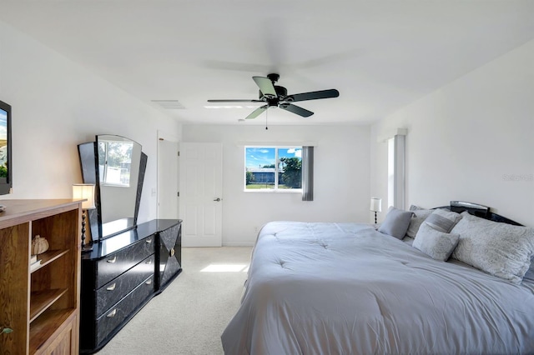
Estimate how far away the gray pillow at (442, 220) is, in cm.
252.3
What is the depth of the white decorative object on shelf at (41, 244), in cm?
159.8
